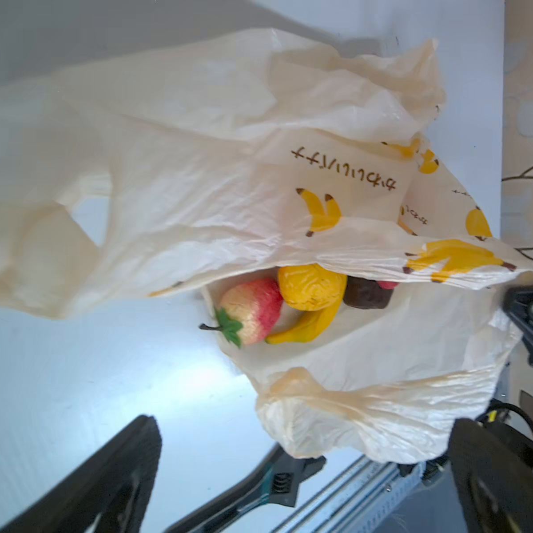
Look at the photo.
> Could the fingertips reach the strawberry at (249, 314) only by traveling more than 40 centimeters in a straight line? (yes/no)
no
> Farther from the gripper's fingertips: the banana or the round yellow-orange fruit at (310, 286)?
the banana
